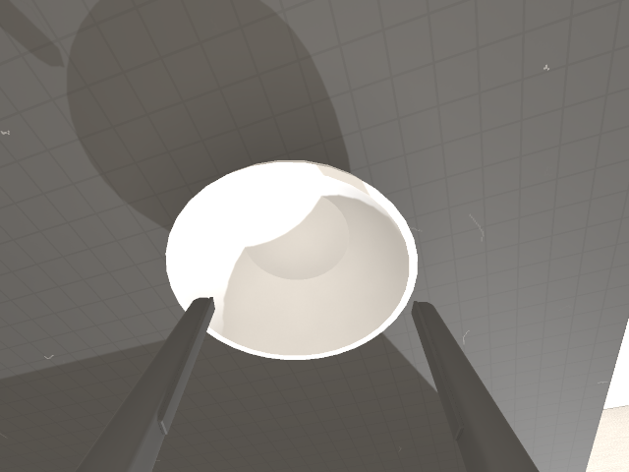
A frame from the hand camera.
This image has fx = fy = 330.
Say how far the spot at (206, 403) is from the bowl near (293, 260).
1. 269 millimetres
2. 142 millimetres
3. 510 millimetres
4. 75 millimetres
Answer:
2. 142 millimetres
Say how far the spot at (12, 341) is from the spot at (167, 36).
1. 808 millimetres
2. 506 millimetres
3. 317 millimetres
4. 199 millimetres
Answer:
4. 199 millimetres
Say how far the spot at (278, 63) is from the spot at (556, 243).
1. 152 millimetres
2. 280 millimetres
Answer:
1. 152 millimetres
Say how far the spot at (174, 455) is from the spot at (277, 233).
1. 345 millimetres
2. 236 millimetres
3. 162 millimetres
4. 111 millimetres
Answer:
2. 236 millimetres
